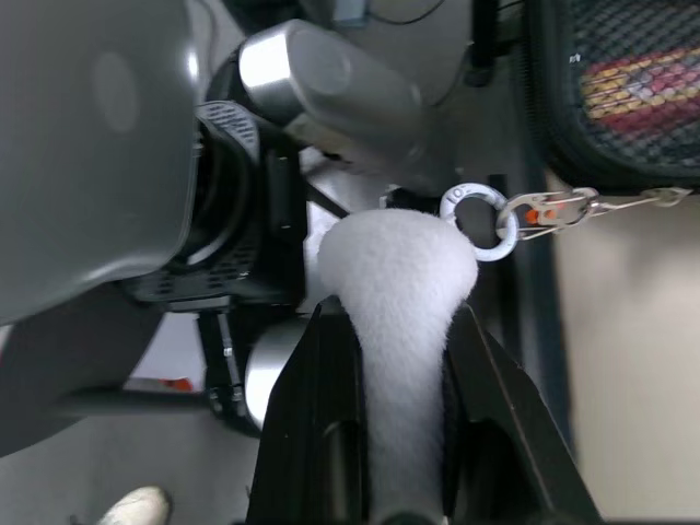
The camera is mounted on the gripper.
The depth at the spot at column 225, row 267 is 24.3 centimetres.
The depth of the spot at column 313, row 62 is 31.3 centimetres.
The spot at column 394, row 394 has a depth from the camera of 6.7 centimetres.
